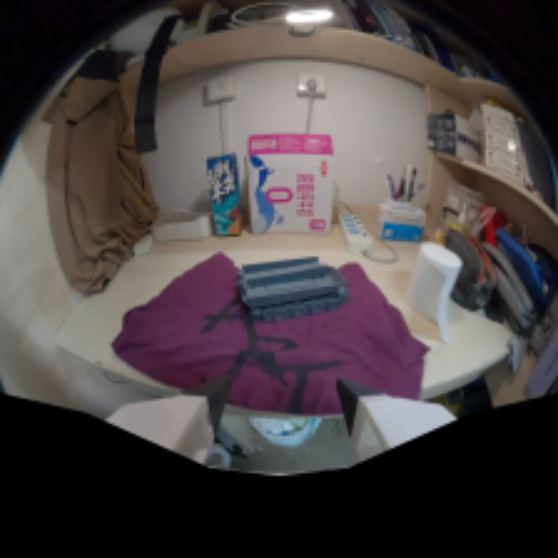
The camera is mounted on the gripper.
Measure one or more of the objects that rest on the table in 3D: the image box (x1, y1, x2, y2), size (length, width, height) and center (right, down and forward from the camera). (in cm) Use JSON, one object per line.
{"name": "purple t-shirt", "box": [112, 254, 428, 416], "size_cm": [44.4, 27.9, 2.9], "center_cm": [-1.4, 5.7, 32.0]}

